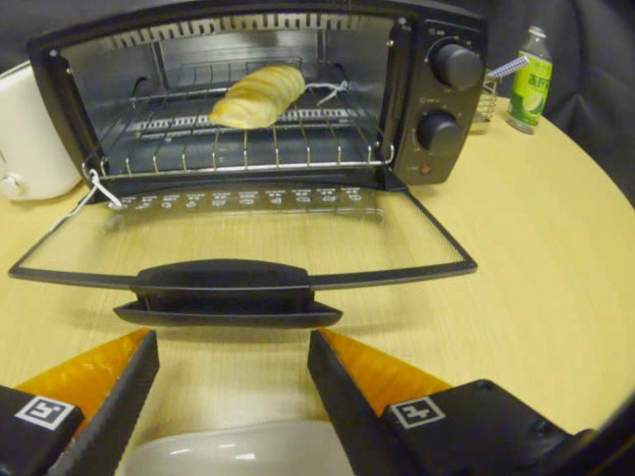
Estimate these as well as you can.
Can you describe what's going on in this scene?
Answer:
A black countertop oven sits on a light wooden table with its glass door open and a golden bread roll on the wire rack inside. A white appliance is partly visible on the left, and a bottle with a green label stands on the right. In the foreground, an open gripper with black and orange fingers faces the oven, with a pale, shiny object at the bottom edge.
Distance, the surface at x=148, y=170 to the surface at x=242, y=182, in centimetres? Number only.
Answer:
7.9
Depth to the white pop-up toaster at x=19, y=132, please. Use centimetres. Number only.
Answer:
17.1
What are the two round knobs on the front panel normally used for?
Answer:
They are normally turned to adjust the oven's settings, such as heat and cooking time.
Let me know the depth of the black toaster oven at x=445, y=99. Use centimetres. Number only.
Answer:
20.7
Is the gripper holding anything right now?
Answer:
No, its two jaws are open with nothing between them.
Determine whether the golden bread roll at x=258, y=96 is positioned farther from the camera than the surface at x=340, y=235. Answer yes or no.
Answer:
No.
